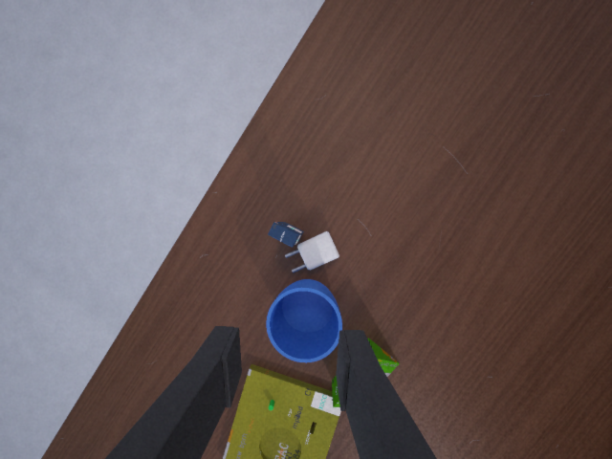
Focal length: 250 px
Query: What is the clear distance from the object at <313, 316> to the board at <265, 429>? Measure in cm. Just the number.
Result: 6
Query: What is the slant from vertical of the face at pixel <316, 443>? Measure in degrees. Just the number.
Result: 90
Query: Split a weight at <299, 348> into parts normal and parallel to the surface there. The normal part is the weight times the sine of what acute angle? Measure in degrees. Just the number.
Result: 3
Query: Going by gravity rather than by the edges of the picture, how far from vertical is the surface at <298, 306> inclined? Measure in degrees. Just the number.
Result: 90
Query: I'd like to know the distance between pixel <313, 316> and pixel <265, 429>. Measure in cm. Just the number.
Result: 15
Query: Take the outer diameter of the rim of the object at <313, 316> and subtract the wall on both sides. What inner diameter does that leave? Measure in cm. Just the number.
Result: 7
